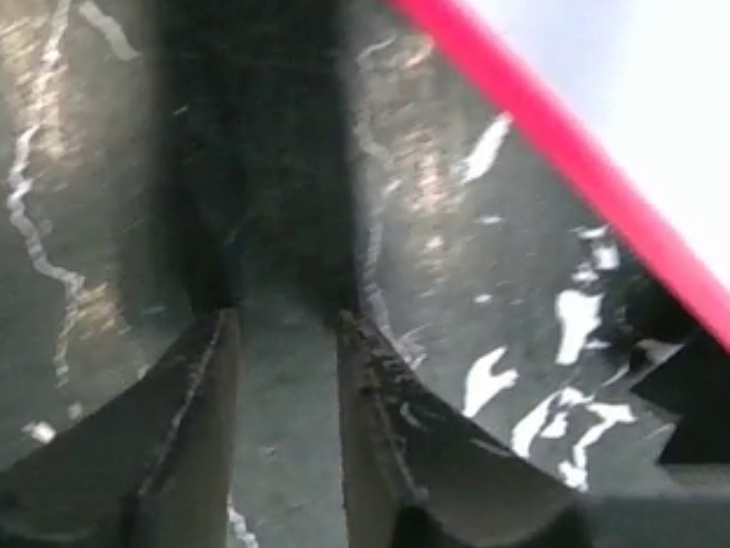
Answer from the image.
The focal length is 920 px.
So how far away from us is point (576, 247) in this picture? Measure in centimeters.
I'd say 15.2 centimeters.
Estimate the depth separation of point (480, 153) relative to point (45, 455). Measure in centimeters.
I'd say 5.5 centimeters.
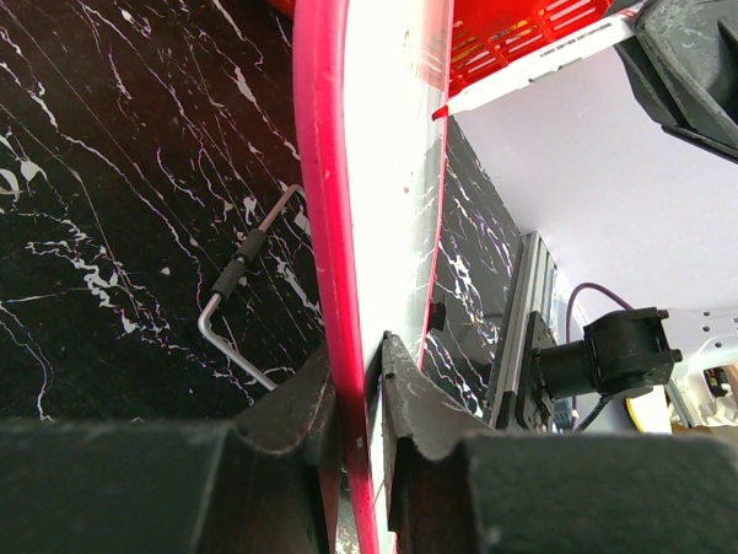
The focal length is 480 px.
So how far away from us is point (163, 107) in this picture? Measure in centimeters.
I'd say 28.4 centimeters.
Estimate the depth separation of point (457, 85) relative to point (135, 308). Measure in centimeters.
I'd say 31.0 centimeters.
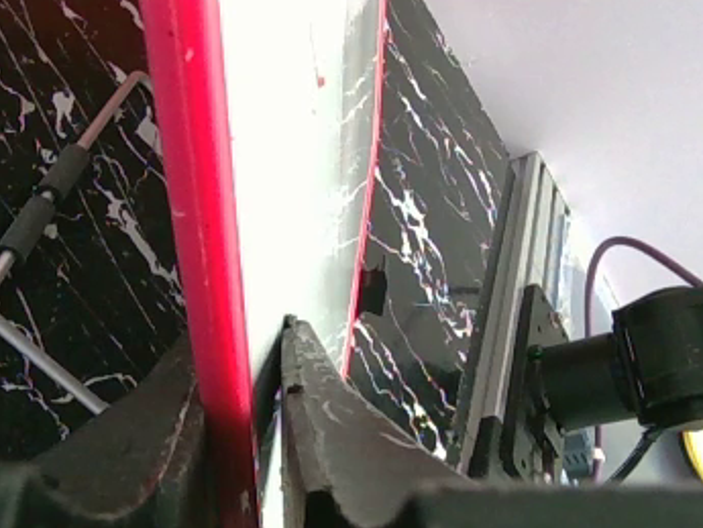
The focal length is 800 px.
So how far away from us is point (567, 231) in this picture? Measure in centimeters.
I'd say 84.2 centimeters.
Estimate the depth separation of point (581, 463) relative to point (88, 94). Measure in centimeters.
I'd say 33.1 centimeters.
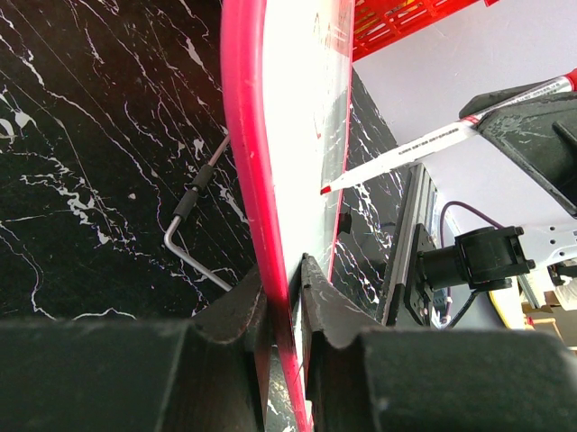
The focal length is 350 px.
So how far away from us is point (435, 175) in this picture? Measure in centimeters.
I'd say 79.9 centimeters.
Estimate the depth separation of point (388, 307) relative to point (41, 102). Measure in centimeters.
I'd say 24.6 centimeters.
